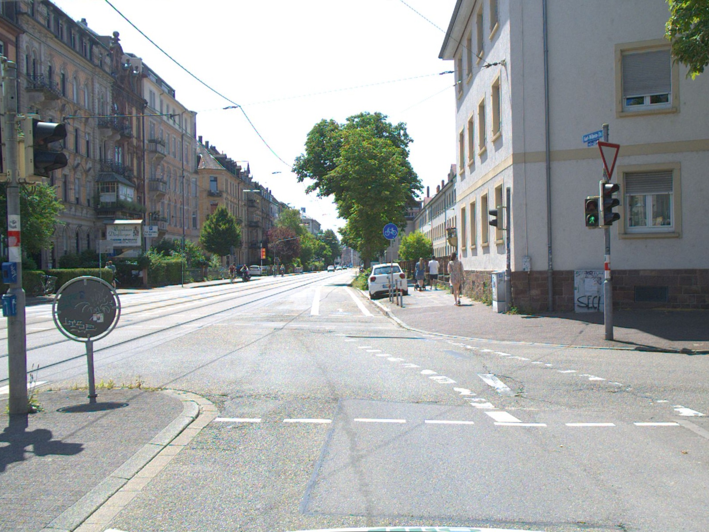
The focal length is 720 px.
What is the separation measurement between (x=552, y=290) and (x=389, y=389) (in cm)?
1121

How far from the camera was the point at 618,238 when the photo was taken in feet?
60.0

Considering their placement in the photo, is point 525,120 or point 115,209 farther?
point 115,209

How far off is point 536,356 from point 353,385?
3.95 meters

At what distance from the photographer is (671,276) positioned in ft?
58.2

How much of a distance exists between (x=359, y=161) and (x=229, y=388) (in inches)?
1574

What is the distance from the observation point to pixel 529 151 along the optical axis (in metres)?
19.1

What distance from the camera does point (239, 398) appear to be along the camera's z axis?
809 centimetres

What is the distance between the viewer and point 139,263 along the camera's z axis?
5222 centimetres

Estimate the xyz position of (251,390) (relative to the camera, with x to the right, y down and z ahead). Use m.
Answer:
(-1.23, 1.42, 8.63)

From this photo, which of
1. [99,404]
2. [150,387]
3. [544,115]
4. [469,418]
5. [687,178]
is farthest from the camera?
[544,115]

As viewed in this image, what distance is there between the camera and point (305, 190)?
202 feet

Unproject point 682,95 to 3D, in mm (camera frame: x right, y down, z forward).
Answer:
(8232, -4086, 17596)

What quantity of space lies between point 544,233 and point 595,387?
1057 cm

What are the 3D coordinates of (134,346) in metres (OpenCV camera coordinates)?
(-4.11, 1.44, 13.64)

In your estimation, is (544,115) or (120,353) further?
(544,115)

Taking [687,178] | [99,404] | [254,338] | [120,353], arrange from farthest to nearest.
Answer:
[687,178], [254,338], [120,353], [99,404]

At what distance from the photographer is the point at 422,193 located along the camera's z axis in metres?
58.9

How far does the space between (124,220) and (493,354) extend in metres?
45.0

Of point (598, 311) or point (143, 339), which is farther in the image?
point (598, 311)

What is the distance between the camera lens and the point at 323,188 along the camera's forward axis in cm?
6206

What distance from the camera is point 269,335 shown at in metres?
15.4

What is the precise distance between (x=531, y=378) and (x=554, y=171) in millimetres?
10574
